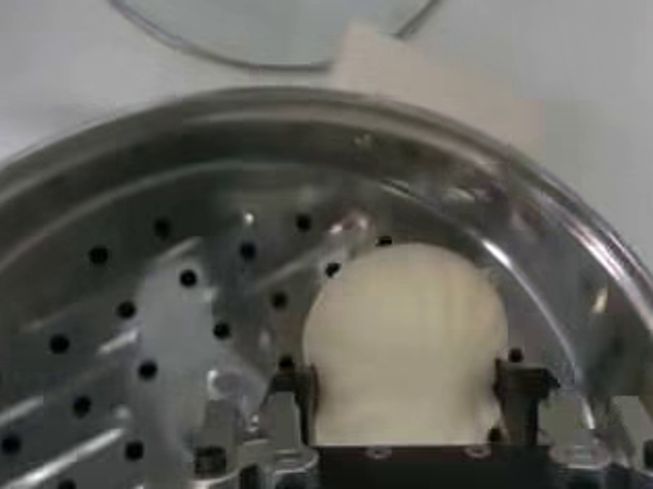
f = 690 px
I want to know how far the baozi is from the camera. Write numbers in words.
=> Twenty-three centimetres.
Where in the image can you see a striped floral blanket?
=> Not in this picture.
